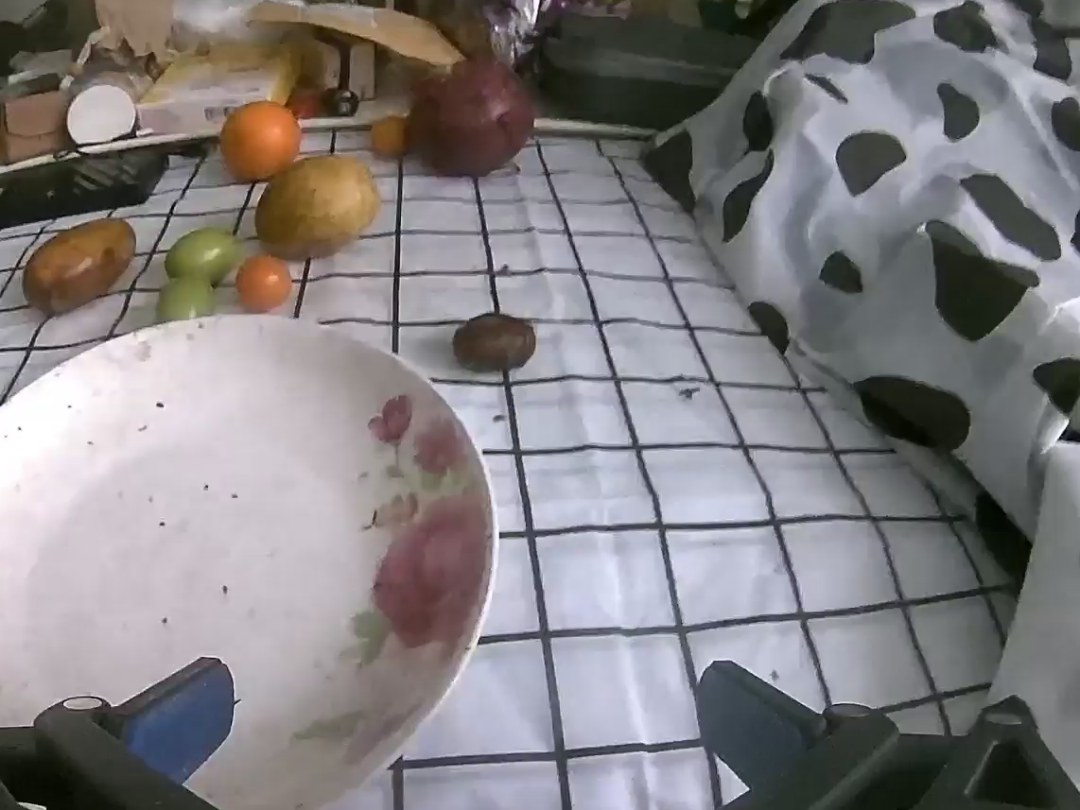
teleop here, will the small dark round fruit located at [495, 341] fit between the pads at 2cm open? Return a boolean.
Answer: False
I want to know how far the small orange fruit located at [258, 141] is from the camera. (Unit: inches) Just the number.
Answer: 14.9
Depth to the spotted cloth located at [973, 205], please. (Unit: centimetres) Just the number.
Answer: 28.4
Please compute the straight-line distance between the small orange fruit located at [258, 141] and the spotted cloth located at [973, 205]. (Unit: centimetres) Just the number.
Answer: 41.3
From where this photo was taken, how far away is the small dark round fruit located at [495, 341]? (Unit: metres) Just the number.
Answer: 0.286
